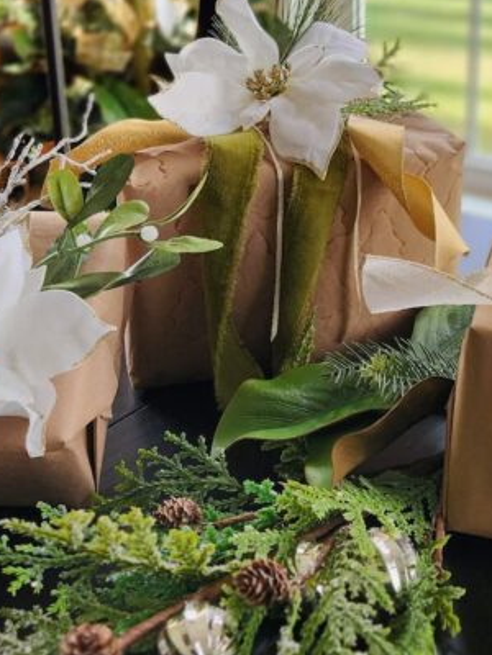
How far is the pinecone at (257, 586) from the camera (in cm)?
51.0
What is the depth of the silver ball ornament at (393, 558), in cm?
53.9
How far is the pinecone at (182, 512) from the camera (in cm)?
57.2
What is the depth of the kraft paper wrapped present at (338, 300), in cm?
70.1
